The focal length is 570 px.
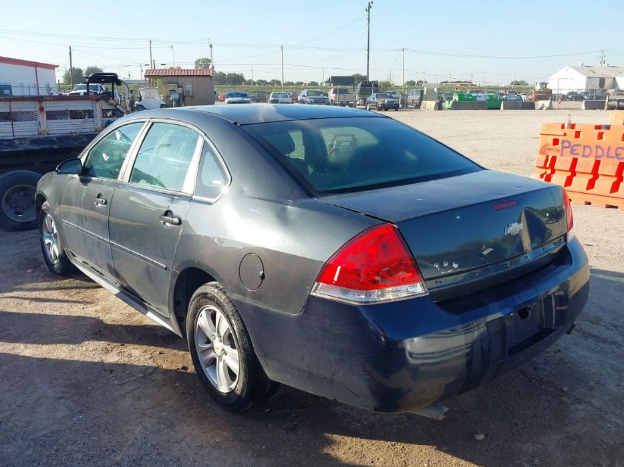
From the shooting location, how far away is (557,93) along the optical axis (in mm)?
62912

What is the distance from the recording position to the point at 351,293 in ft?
8.10

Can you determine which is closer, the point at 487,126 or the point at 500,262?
the point at 500,262

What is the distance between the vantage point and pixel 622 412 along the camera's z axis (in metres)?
3.15

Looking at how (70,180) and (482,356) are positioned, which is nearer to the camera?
(482,356)

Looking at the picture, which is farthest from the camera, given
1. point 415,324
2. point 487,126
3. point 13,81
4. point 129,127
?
point 13,81

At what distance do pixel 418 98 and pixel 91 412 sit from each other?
55089mm

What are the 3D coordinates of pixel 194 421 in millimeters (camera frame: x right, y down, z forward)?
(-655, 1048, 3222)

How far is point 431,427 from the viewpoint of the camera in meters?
3.11

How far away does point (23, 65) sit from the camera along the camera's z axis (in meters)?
39.0

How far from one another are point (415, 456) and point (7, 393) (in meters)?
2.52

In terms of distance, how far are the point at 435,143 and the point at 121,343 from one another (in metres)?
2.69

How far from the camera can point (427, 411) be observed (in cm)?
264

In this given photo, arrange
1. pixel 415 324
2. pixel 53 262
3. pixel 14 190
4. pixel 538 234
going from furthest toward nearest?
pixel 14 190, pixel 53 262, pixel 538 234, pixel 415 324

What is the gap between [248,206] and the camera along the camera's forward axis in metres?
2.98

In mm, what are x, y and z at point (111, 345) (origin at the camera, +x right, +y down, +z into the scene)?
(-1466, 818, 4257)

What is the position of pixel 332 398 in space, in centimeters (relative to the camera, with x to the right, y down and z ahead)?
(9, 76, 265)

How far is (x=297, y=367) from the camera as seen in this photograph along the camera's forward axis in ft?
8.90

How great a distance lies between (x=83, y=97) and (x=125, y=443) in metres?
6.73

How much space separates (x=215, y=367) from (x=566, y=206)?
2249 millimetres

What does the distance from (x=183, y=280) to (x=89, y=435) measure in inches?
38.2

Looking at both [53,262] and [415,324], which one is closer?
[415,324]

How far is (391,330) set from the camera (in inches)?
94.4
